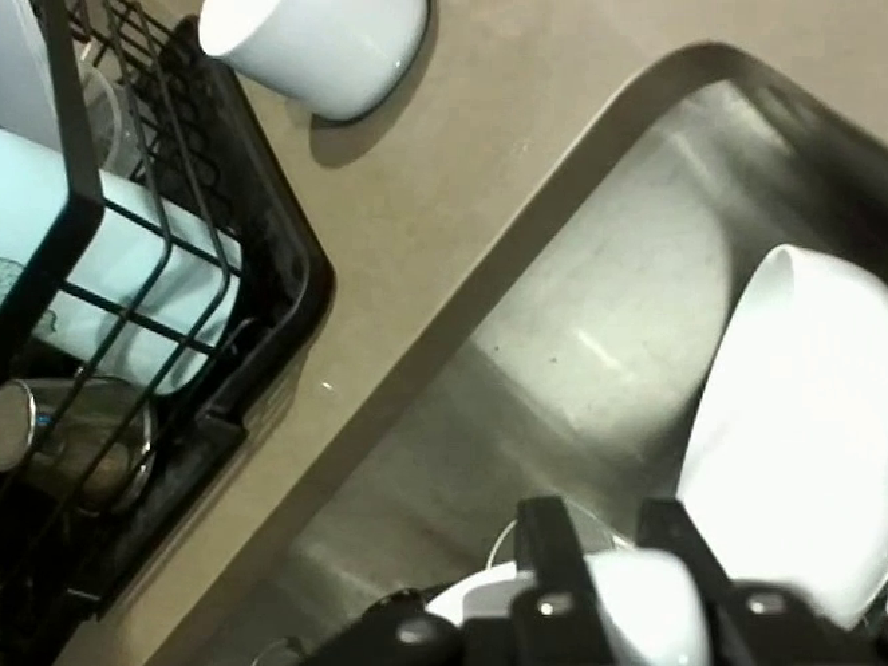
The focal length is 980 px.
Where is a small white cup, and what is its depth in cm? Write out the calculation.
Location: (323, 43)
Endpoints: (212, 56), (413, 56)
Apparent size = 413 − 212 = 201 px
Physical size ≈ 8.9 cm
Depth = focal length × physical size / apparent size = 980 × 8.9 / 201 = 43.4 cm
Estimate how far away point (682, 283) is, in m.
0.406
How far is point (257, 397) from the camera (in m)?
0.443
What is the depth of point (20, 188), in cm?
38.2
